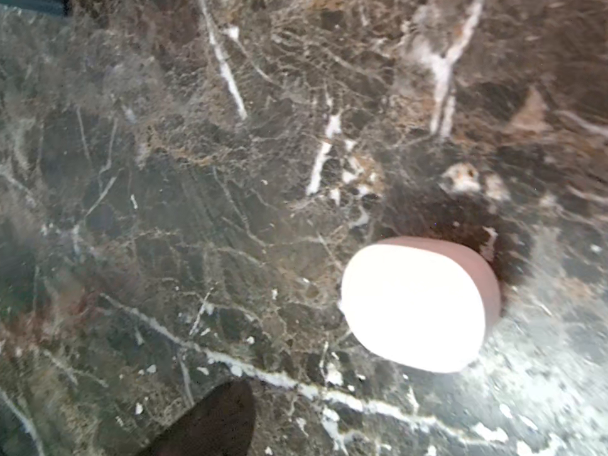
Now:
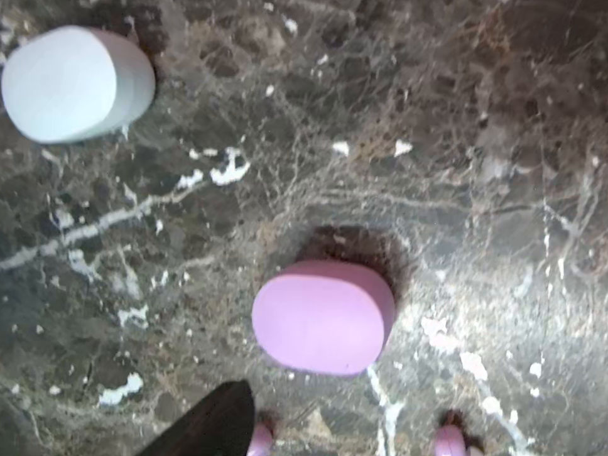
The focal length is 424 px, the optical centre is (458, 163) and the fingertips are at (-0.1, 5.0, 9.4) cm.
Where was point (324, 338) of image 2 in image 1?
out of view
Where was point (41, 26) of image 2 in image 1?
[388, 186]
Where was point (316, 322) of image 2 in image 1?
out of view
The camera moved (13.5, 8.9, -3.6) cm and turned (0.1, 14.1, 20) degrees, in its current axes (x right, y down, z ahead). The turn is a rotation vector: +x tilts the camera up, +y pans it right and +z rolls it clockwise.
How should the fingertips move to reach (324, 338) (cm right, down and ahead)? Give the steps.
Match in image 1: out of view, so can't triangulate
Estimated depth ≈ 17.6 cm
Right of the camera ≈ -5.6 cm
Down from the camera ≈ 6.8 cm
Offset = (right, down, depth) - fingertips = (-5.6, 6.8, 17.6) - (-0.1, 5.0, 9.4) = (-5.5, 1.8, 8.2) cm
If I closed now, would that point be between the fingertips? no
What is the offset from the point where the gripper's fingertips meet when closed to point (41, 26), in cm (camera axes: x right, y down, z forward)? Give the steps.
Match in image 1: (388, 186)
Lens distortion: small
With the camera's turn undone = (388, 186) rotated by (-0.1, -14.1, -20) degrees = (290, 232)
Disparity in x = 290 - 41 = 249 px
Pixels from centre = 290 - 458 = -168 px
Depth = (focal length * move right - pixels from centre * move ahead) / disparity = (424 * 13.5 - (-168) * (-3.6)) / 249 = (5724 - 604.8) / 249 = 5119.2 / 249 = 20.6 cm
Right of the camera ≈ -20.4 cm
Down from the camera ≈ -6.3 cm
Offset = (right, down, depth) - fingertips = (-20.4, -6.3, 20.6) - (-0.1, 5.0, 9.4) = (-20.3, -11.3, 11.2) cm
If I closed now, would that point be between the fingertips? no
